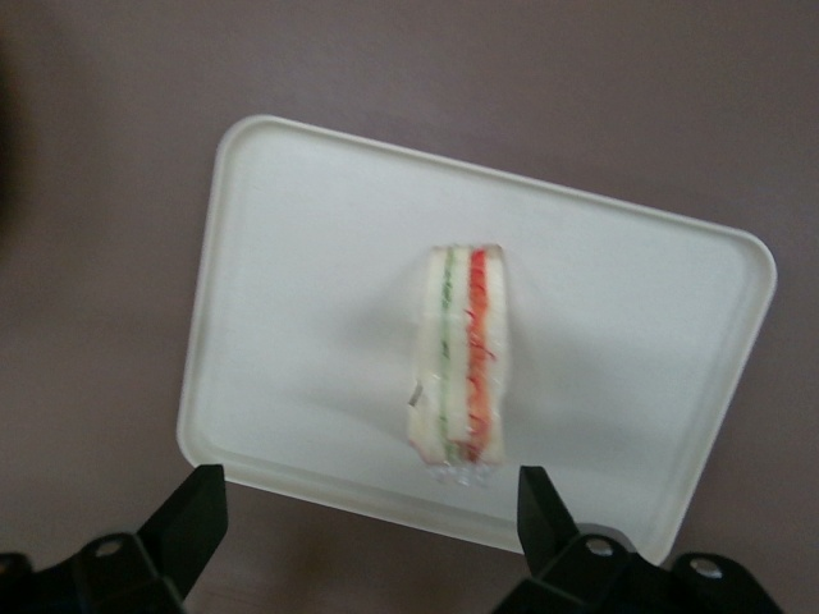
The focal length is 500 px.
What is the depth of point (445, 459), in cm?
33.2
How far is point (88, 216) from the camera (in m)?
0.353
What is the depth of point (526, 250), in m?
0.338
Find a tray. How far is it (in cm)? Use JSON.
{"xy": [296, 206], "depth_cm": 34.1}
